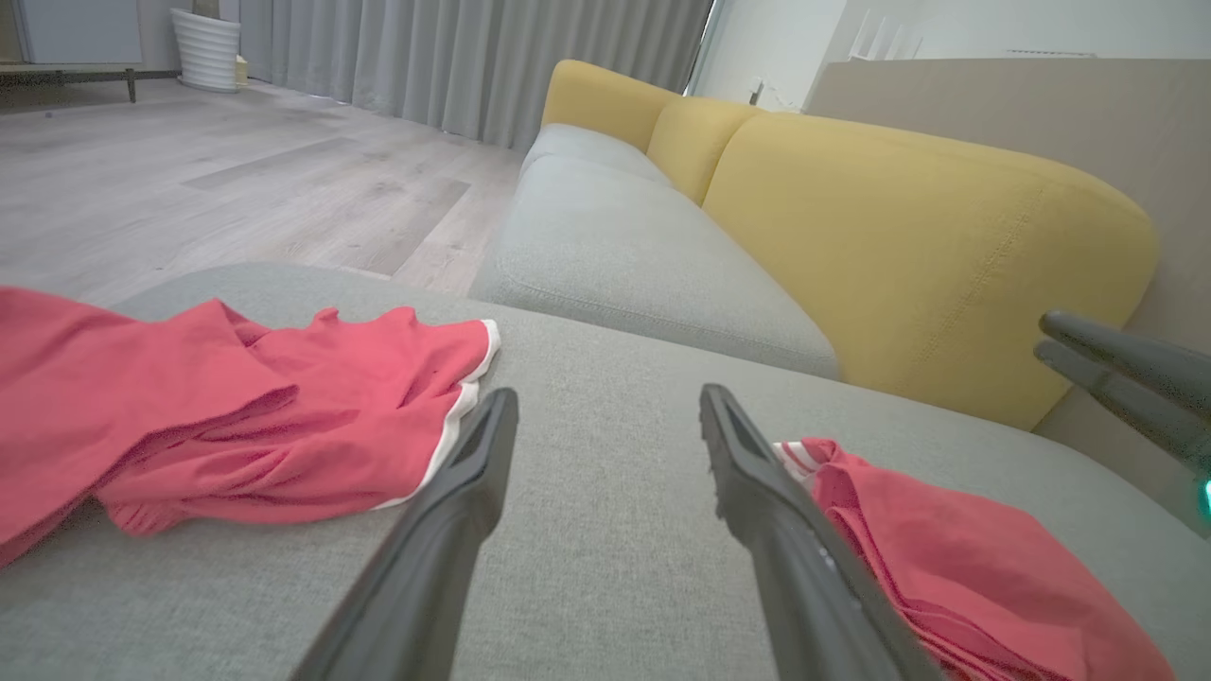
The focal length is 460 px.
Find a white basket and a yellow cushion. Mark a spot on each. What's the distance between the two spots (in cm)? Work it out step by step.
White basket: pixel (208, 36), depth ≈ 233.3 cm
Yellow cushion: pixel (927, 237), depth ≈ 65.9 cm
Difference in the image plane ≈ 302.6 cm
Depth difference = 233.3 - 65.9 = 167.4 cm
Straight-line distance = √(difference in the image plane² + depth difference²) = √(302.6² + 167.4²) = 345.8 cm
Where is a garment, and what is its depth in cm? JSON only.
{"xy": [939, 540], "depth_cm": 24.7}
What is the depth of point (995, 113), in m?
0.92
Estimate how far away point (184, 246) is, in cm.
105.3
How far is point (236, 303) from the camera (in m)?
0.33
